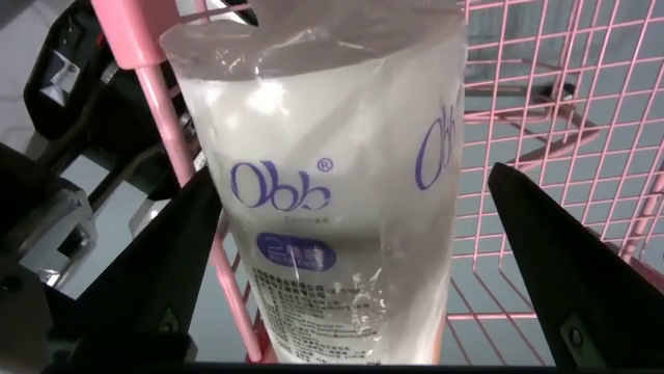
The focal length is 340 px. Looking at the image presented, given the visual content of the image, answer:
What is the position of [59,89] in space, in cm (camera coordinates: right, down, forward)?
(-49.6, -18.1, 61.9)

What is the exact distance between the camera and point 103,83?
0.593m

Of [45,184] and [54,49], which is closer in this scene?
[45,184]

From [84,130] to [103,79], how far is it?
0.095 metres

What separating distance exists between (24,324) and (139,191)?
705mm

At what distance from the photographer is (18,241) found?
26.0 cm

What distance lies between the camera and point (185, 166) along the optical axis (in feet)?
0.466

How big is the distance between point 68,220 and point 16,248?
0.055m

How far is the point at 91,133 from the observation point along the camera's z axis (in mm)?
601

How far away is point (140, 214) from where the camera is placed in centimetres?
72.7

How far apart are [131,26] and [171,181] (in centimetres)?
68.6

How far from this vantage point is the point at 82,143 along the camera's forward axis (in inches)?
23.23

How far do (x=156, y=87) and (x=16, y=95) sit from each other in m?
0.684

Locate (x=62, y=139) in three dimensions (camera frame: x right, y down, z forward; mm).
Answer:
(-455, -83, 575)

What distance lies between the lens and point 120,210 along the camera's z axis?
2.762 feet

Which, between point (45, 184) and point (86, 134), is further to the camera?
point (86, 134)

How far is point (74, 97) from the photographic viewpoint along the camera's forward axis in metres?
0.615

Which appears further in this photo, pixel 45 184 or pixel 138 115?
pixel 138 115

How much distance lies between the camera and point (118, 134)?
0.632 meters

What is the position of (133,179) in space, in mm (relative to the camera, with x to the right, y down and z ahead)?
(-473, -22, 815)

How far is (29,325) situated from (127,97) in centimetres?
51.2
